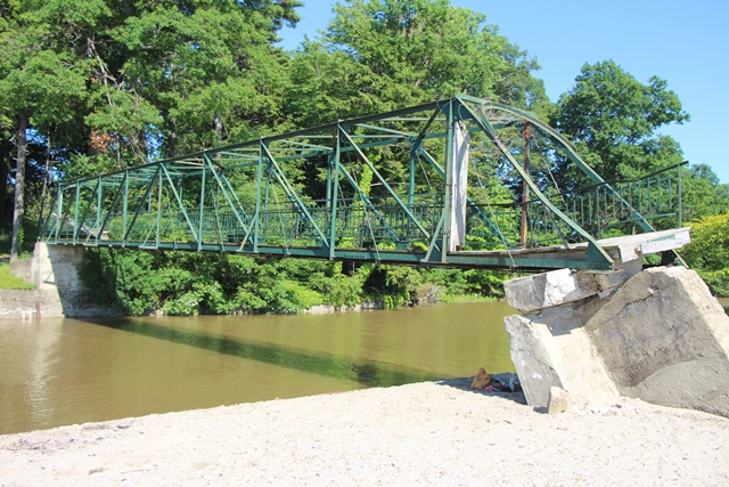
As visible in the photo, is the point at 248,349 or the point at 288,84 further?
the point at 288,84

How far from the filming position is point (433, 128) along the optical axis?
110 feet

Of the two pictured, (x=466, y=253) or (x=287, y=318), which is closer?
(x=466, y=253)

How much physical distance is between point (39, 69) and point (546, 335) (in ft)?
80.6

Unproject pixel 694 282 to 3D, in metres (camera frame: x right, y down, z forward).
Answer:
(4.66, 0.55, 8.45)

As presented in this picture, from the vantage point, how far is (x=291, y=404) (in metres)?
10.0

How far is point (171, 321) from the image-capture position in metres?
24.4

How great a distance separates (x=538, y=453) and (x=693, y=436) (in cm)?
207

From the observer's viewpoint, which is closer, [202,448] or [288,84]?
[202,448]

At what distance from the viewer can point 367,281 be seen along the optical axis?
110 feet

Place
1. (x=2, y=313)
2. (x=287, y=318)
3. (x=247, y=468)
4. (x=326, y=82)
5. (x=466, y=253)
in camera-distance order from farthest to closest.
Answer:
(x=326, y=82), (x=287, y=318), (x=2, y=313), (x=466, y=253), (x=247, y=468)

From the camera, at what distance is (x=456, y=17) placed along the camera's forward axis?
117 ft

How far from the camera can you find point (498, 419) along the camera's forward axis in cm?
830

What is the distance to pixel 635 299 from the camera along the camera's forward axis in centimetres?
877

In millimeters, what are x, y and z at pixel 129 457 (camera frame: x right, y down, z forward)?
(-2849, 2594, 7238)

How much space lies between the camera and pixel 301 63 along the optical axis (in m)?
35.9

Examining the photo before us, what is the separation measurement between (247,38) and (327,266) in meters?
12.6

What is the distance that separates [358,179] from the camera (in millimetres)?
34250

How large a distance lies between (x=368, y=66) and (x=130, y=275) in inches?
676

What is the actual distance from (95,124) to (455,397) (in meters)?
22.2

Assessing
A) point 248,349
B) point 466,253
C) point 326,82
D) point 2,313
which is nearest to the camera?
point 466,253

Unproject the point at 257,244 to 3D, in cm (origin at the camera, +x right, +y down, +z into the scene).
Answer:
(-263, 3, 1477)

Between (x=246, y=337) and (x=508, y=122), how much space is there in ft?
40.9
